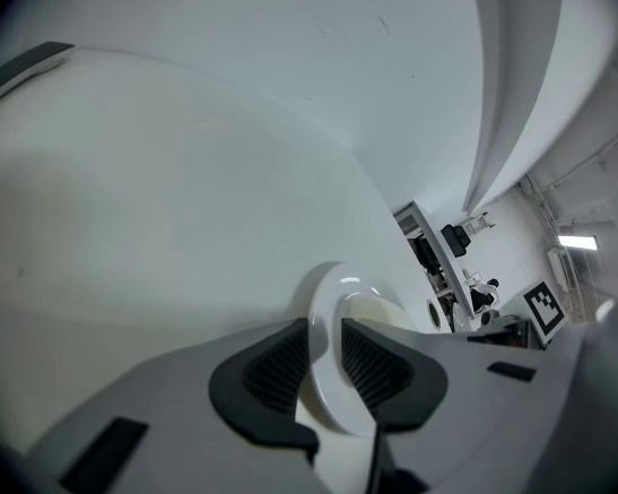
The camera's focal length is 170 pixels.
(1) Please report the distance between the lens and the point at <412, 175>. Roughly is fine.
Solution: Approximately 0.76 m.
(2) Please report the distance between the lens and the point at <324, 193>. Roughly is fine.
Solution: Approximately 0.23 m.
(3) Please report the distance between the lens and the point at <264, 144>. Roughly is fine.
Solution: Approximately 0.19 m.
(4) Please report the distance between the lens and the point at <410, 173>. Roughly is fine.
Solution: Approximately 0.73 m.
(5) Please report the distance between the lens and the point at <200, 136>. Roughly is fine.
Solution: Approximately 0.13 m.
